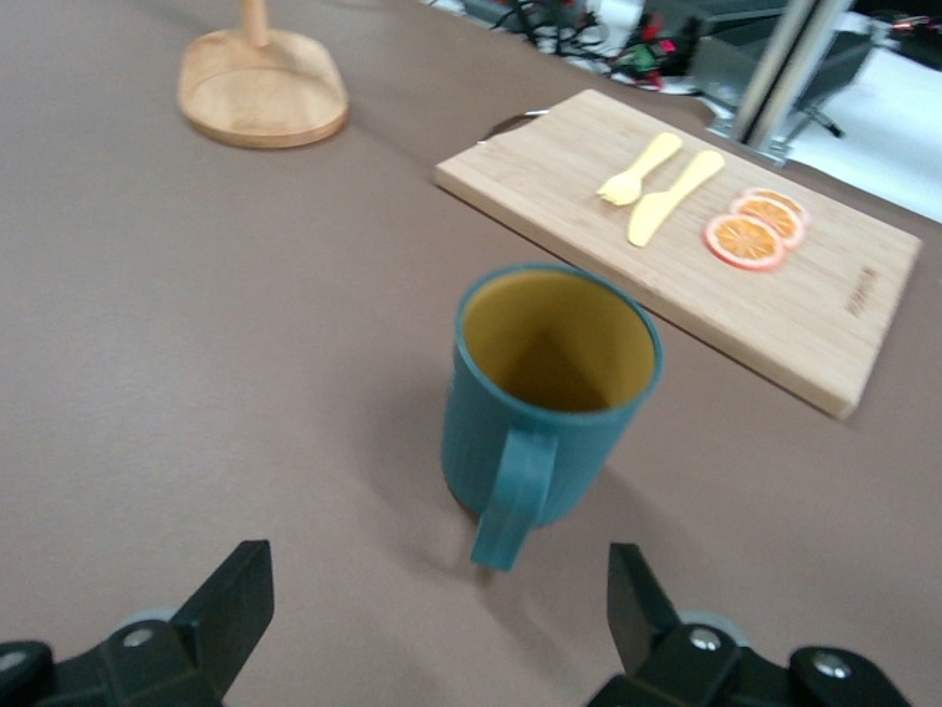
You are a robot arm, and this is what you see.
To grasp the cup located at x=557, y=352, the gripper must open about 70 millimetres.
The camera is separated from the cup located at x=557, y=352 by 264 millimetres.
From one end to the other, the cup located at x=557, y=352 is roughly 113 millimetres.
